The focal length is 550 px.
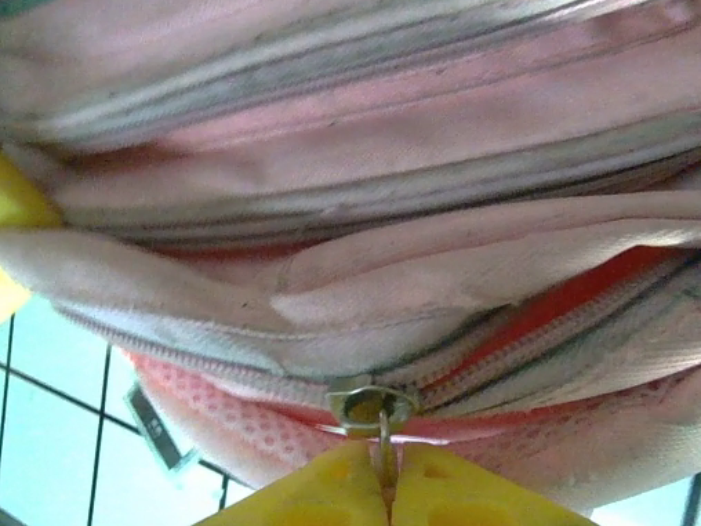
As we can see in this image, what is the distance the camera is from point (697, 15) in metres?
0.111

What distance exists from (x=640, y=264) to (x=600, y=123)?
0.096 ft

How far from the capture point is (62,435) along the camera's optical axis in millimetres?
348

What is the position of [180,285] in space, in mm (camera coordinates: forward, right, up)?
(111, -34, -4)

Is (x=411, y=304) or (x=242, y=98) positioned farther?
(x=242, y=98)

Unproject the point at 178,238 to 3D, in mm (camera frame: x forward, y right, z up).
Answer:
(134, -42, 6)

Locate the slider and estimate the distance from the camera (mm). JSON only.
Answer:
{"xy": [369, 405], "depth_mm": 97}

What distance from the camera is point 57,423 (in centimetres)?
35.1

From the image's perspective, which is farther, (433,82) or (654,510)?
(654,510)

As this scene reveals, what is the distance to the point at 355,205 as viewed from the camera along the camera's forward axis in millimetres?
120

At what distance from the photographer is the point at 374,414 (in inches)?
3.80

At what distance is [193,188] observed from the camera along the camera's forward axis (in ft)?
0.436

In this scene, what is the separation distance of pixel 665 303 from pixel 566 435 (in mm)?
31

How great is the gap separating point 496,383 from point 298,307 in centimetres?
4.0

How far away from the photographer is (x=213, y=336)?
0.105 metres

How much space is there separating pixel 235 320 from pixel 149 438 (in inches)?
8.80

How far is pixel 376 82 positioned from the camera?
122 mm
